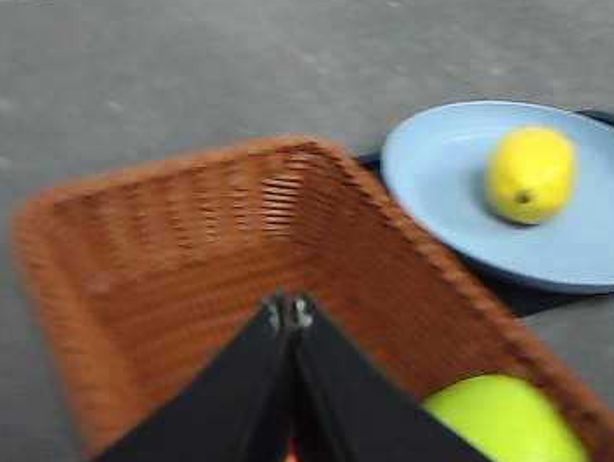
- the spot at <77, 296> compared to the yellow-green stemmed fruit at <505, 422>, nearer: yellow-green stemmed fruit at <505, 422>
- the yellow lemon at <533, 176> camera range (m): 0.49
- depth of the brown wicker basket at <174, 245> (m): 0.46
